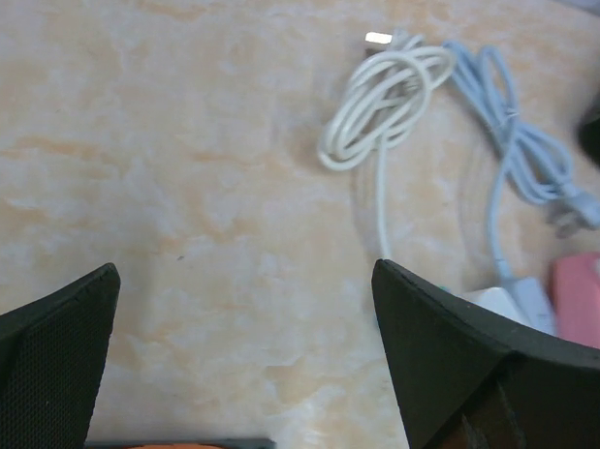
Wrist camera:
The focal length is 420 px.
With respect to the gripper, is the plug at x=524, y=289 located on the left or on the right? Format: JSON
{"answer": "right"}
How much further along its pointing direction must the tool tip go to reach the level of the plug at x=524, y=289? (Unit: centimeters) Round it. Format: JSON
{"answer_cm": 8}
